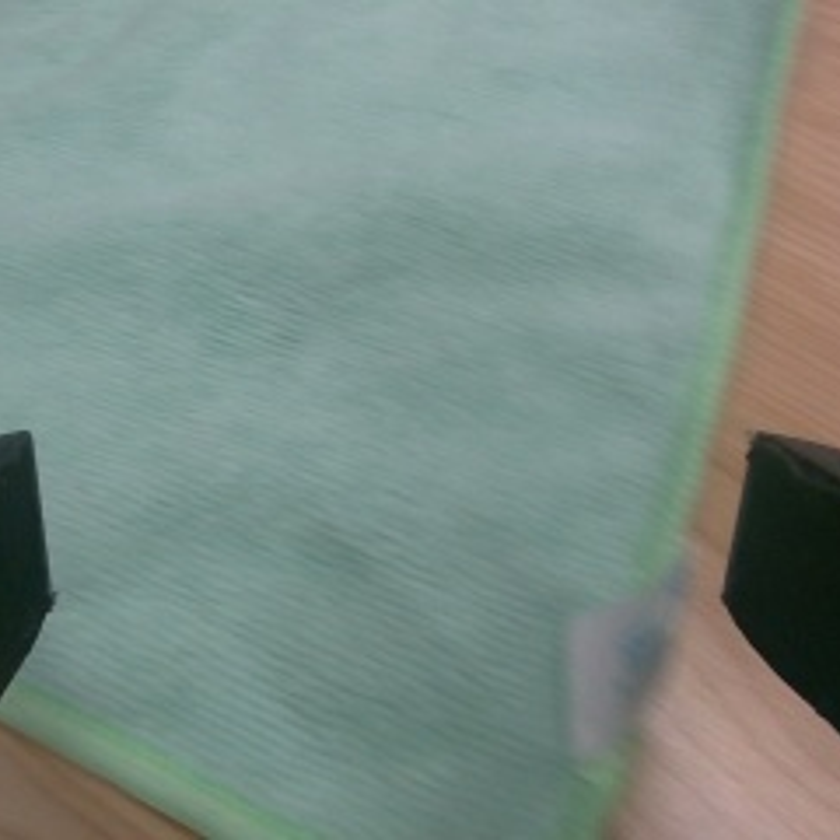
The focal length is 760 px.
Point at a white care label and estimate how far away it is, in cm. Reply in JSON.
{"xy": [621, 631], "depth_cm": 13.2}
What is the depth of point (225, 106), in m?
0.21
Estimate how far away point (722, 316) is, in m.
0.16
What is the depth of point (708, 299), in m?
0.17
